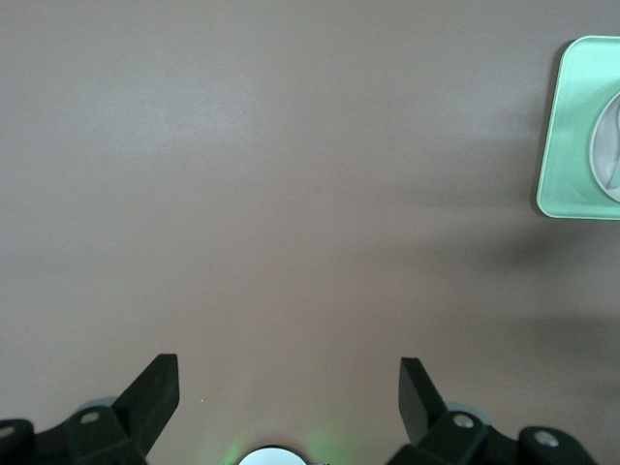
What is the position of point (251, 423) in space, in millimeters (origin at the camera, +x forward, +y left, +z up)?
(693, 114, -347)

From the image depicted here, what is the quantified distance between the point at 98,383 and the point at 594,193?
903 millimetres

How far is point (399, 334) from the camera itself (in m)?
0.65

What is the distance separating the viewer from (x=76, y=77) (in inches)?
21.96

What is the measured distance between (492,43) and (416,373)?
577mm

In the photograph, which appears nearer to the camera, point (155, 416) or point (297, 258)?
point (155, 416)

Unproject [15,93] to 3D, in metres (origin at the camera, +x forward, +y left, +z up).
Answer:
(0.563, 0.449, 0.216)

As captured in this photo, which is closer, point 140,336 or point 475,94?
point 475,94

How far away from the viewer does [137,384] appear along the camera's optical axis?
0.416ft

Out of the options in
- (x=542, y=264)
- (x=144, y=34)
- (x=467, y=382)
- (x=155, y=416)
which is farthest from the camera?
(x=467, y=382)

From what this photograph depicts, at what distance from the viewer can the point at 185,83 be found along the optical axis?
56.0cm

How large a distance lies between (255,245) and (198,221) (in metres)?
0.10

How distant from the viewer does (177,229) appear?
2.002ft

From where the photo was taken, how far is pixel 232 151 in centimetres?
58.2

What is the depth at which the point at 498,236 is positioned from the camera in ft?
2.01

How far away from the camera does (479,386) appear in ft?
2.21

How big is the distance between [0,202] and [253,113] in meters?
0.43

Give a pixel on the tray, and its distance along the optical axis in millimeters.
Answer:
(572, 136), 574 millimeters
